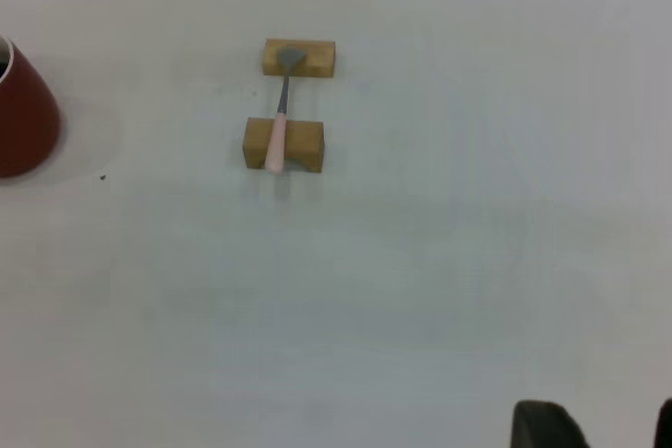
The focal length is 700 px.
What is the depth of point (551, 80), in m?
0.608
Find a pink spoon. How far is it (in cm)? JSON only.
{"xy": [275, 135], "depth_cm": 54.1}
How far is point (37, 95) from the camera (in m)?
0.547
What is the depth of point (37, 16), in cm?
65.2
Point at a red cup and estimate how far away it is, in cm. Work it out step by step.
Pixel: (5, 117)
Opposite edges: (11, 41), (11, 178)
Size in the image = 178 − 41 = 137 px
Real size ≈ 10.6 cm
Distance from the camera = focal length × real size ÷ size in the image = 700 × 10.6 ÷ 137 = 54.2 cm
